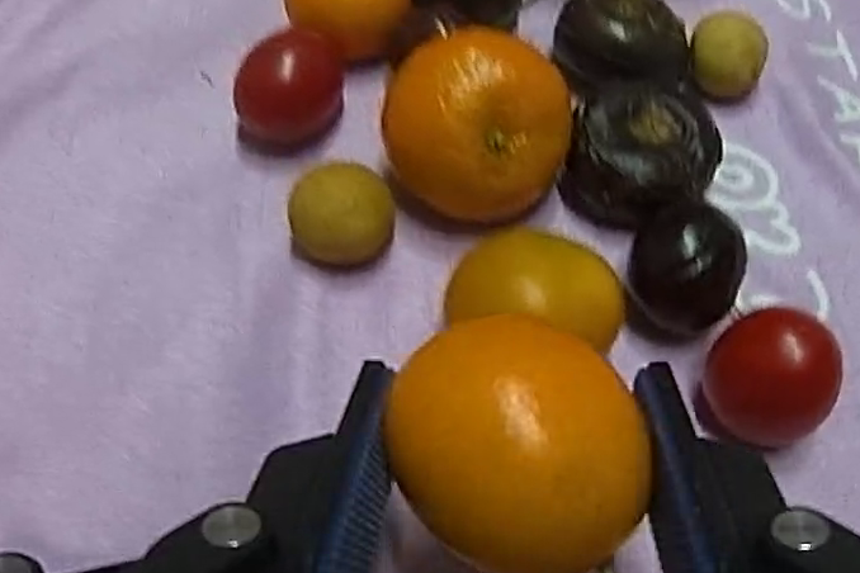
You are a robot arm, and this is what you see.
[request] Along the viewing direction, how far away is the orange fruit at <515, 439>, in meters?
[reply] 0.098 m from the camera.
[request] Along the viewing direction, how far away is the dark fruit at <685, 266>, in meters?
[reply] 0.168 m from the camera.
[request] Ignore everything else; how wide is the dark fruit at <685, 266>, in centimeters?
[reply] I'd put it at 2.6 cm.
